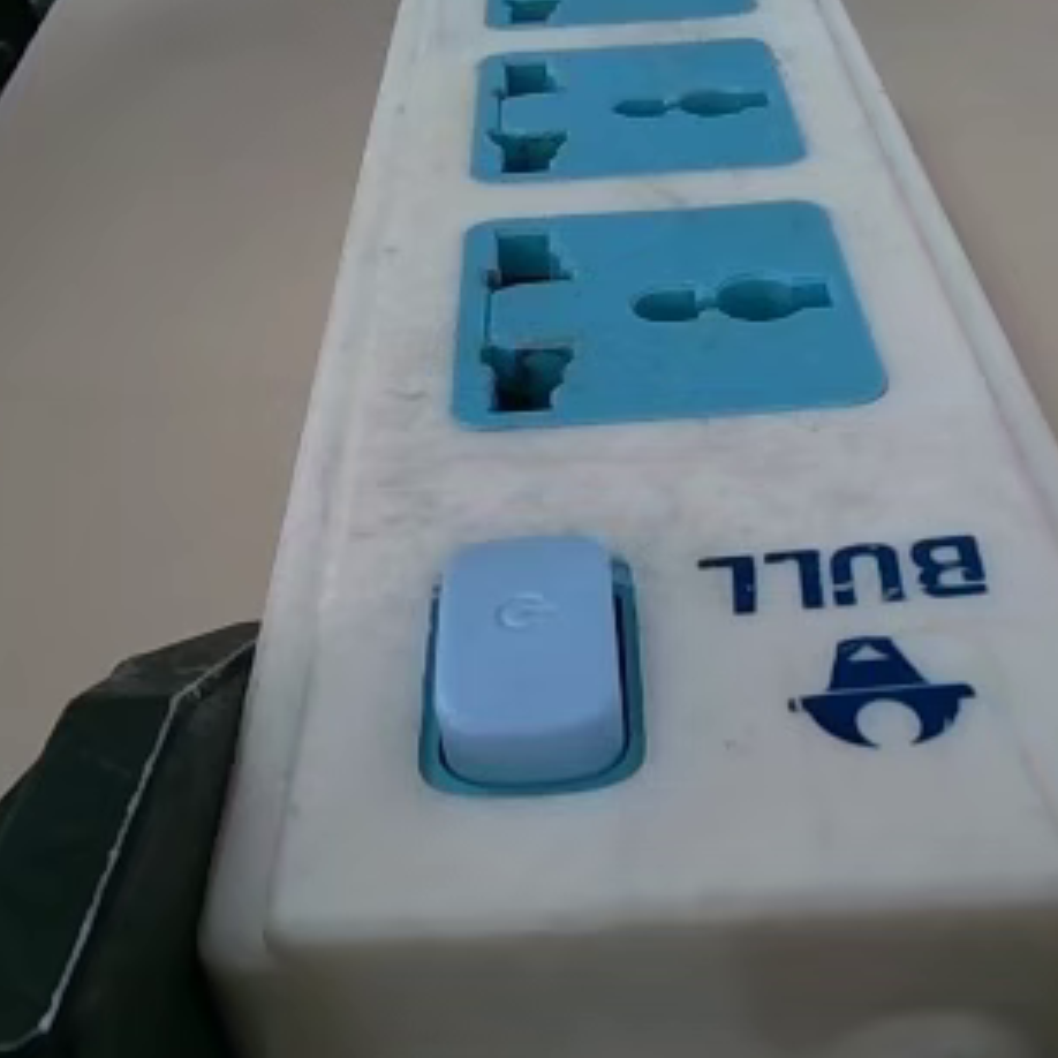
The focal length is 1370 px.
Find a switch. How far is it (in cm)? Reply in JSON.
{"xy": [523, 679], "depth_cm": 7.5}
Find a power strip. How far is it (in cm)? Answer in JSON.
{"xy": [724, 776], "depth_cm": 7.3}
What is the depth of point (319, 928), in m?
0.067
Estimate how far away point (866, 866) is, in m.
0.068
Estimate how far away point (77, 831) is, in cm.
6.7
